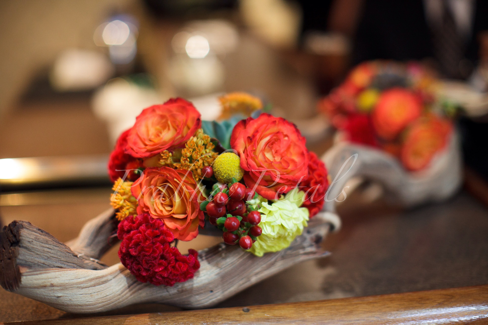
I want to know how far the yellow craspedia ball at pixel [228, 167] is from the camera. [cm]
40.5 centimetres
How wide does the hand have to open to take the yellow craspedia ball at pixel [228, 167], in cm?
2.7 centimetres
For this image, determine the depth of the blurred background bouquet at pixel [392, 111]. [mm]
640 millimetres
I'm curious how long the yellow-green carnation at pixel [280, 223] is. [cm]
7.1 centimetres
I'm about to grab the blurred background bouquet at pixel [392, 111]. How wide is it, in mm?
183 millimetres
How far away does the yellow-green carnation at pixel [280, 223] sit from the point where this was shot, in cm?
40.6 centimetres
